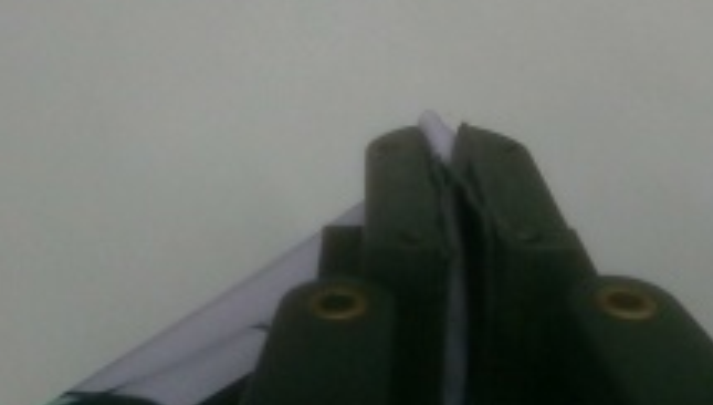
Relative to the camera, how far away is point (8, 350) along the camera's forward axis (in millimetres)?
201

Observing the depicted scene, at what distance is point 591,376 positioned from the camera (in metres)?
0.065

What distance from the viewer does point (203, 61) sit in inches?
8.93

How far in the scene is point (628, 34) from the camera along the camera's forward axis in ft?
0.703

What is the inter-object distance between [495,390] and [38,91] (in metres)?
0.197

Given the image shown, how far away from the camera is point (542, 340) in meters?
0.078

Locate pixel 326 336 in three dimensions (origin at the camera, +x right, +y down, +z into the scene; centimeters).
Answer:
(-0.3, 1.2, 6.7)

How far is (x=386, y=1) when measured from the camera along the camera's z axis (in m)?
0.228

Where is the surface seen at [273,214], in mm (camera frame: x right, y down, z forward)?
(-23, 3, 207)

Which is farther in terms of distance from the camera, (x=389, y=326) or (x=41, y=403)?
(x=41, y=403)

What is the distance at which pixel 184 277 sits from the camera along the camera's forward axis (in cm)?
20.3

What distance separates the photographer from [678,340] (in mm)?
65

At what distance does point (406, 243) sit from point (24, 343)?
0.520 feet

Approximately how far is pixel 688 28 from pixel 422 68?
82 mm

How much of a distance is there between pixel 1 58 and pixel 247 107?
8.6 cm

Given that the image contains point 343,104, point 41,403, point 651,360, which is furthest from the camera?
point 343,104

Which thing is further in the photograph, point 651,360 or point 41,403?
point 41,403

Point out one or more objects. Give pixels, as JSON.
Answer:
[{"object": "cloth", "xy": [436, 137]}]
